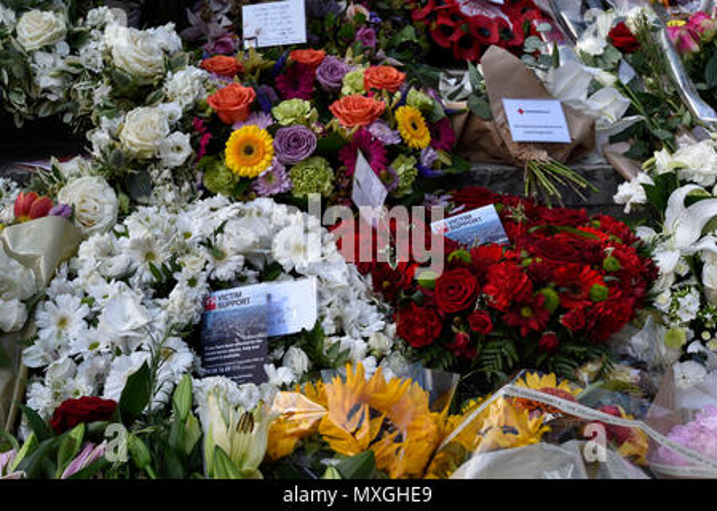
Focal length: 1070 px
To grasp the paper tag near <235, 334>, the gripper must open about 9 centimetres.
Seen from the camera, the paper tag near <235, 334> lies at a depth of 146 centimetres.
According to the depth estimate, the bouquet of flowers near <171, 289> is 150 centimetres from the camera.
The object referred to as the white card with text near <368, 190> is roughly 12 centimetres long.
